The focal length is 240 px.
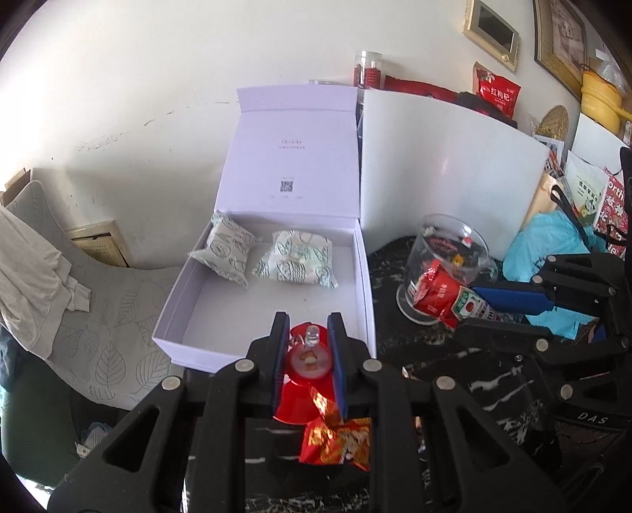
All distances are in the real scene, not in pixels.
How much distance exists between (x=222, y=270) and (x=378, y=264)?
0.230 m

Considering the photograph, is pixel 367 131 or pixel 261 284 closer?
pixel 367 131

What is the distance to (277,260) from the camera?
1.003 ft

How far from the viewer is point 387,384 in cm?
6.8

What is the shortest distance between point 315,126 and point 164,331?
0.394m

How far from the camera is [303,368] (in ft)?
0.296

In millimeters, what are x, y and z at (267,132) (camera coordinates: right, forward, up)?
(-74, 392, 216)

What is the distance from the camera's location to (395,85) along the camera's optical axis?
0.441m

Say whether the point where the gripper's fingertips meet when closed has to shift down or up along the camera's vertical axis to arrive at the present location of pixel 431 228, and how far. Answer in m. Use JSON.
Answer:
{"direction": "up", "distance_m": 0.065}

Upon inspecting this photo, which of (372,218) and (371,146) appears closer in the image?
(371,146)

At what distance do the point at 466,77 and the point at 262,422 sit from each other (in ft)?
2.699

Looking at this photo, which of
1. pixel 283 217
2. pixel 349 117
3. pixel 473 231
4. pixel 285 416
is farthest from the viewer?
pixel 349 117

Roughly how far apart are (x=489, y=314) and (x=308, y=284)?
9.69 inches

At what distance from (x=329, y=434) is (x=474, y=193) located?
1.319 ft

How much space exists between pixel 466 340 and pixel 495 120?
0.342m

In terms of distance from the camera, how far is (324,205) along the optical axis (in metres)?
0.355

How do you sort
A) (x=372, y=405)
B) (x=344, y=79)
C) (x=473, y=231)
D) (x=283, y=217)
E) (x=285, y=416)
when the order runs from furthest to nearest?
1. (x=344, y=79)
2. (x=283, y=217)
3. (x=473, y=231)
4. (x=285, y=416)
5. (x=372, y=405)

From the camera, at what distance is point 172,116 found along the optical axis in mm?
454

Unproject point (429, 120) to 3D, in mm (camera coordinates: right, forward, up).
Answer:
(162, 261, 177)

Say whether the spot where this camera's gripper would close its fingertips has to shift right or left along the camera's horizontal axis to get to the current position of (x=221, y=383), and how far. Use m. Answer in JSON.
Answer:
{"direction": "left", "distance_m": 0.028}

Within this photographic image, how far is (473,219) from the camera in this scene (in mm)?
360

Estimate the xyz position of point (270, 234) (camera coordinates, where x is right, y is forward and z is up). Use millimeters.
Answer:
(-60, 379, 30)

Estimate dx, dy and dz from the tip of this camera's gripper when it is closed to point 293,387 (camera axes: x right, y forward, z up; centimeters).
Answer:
(-0.7, -2.4, -3.2)

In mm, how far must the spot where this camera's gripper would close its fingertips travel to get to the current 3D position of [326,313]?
174

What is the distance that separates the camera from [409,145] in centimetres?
28.1

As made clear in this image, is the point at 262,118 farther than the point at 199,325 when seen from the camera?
Yes

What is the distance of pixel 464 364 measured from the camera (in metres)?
0.237
